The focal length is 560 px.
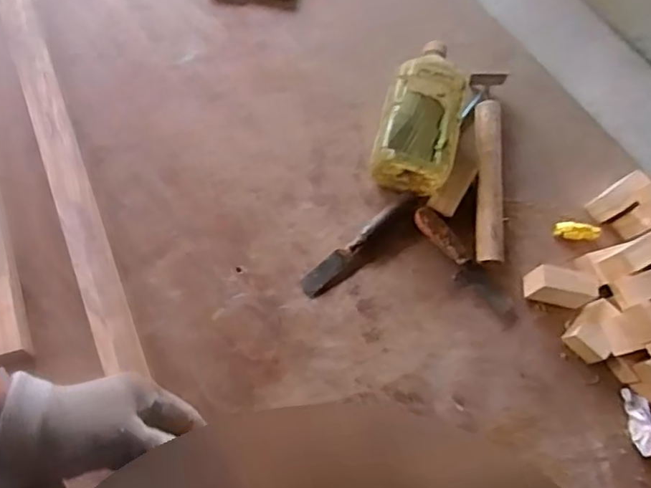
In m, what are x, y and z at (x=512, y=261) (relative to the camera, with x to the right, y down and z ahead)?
(0.217, 0.023, 0.745)

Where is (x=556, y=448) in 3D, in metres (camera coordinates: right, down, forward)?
(0.243, 0.226, 0.672)

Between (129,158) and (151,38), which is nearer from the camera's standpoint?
(129,158)

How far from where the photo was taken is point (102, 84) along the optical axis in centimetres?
72.4

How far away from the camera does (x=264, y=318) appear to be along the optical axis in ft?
2.134

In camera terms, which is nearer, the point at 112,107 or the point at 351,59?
the point at 112,107

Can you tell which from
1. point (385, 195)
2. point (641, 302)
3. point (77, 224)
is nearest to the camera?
point (77, 224)

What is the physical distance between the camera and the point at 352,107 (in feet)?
2.532

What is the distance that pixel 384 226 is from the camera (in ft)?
2.357

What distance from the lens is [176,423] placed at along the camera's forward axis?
1.406 ft

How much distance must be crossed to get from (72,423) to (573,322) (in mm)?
591

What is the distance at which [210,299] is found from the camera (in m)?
0.639

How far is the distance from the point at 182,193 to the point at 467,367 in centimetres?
39.7

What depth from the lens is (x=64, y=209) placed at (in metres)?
0.594

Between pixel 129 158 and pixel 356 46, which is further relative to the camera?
pixel 356 46

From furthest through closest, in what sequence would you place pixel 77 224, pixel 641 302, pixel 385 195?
pixel 385 195 > pixel 641 302 > pixel 77 224

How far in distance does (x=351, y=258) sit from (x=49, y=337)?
14.40 inches

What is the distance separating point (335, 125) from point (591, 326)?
383mm

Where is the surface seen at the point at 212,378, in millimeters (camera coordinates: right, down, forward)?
(-129, 149, 601)

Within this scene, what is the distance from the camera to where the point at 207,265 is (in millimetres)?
655

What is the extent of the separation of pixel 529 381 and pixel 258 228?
0.360 meters

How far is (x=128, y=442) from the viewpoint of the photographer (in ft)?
1.194

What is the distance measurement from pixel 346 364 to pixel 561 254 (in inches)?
12.15
